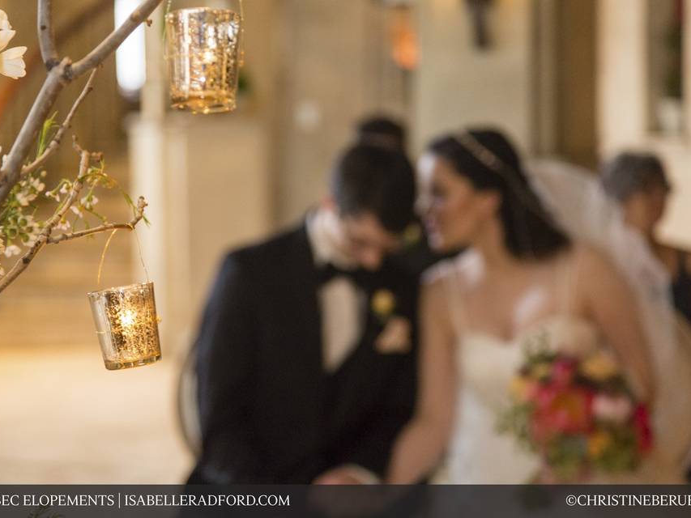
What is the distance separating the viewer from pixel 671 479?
16.0ft

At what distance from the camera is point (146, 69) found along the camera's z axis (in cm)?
1842

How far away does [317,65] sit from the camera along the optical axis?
64.3 ft

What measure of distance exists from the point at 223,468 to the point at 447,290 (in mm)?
1402

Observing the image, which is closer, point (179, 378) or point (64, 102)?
point (179, 378)

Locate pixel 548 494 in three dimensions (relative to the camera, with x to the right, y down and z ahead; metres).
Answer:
(0.50, 0.59, 4.85)

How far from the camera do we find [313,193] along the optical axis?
63.8 ft

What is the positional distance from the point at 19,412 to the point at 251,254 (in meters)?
7.99

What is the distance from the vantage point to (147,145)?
58.0 feet

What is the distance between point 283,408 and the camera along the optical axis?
506 cm

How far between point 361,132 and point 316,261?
3820mm

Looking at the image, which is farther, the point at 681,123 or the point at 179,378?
the point at 681,123

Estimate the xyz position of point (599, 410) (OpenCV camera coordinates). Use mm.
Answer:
(594, 356, 4566)

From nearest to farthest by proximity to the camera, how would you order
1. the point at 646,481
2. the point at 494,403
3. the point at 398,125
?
the point at 646,481, the point at 494,403, the point at 398,125

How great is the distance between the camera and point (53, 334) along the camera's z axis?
59.1 ft

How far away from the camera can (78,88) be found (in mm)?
15403

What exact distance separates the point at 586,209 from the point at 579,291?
2.87ft

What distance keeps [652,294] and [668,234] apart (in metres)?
9.56

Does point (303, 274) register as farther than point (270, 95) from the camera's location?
No

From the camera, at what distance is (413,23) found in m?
20.1

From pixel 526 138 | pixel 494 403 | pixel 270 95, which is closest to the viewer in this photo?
pixel 494 403

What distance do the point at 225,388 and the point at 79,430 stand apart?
7169 millimetres

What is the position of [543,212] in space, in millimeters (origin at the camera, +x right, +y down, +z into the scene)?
(584, -138, 5758)
